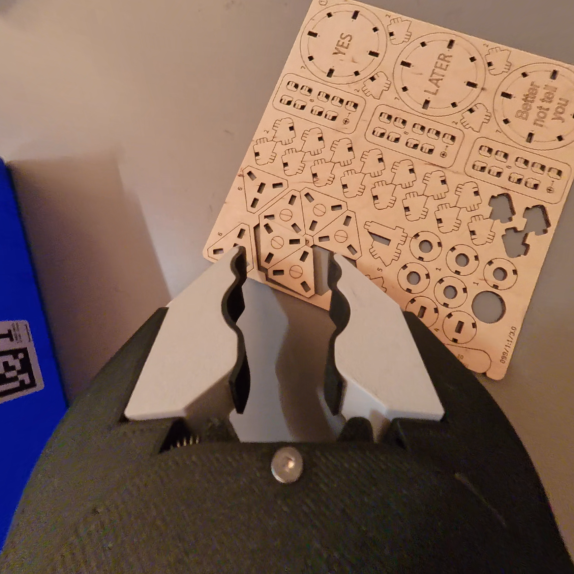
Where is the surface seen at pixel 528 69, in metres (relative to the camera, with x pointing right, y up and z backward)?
(0.143, 0.129, -0.154)

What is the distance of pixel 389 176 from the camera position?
0.158m

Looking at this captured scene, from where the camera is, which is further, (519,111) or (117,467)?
(519,111)

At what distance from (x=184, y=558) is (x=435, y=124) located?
207 millimetres

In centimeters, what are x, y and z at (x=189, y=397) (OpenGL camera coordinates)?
(-2.3, -2.6, -6.7)

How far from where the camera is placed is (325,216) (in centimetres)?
16.0

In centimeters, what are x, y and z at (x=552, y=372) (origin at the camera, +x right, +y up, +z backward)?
(14.4, -4.5, -14.6)

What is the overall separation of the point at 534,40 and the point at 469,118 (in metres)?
0.064

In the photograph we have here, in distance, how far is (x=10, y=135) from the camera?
7.24 inches

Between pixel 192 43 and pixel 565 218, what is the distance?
254 mm

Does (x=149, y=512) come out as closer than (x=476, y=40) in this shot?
Yes

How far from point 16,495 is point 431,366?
7.16 inches

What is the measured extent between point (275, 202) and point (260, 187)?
0.046ft

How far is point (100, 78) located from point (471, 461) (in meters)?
0.270

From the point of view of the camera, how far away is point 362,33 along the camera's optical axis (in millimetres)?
164

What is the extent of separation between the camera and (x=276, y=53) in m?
0.171

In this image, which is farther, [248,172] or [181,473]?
[248,172]

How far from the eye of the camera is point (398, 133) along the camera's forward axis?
15.9cm

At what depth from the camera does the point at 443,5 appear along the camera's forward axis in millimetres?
163

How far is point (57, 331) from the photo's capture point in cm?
17.2

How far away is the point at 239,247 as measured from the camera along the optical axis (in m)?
0.142
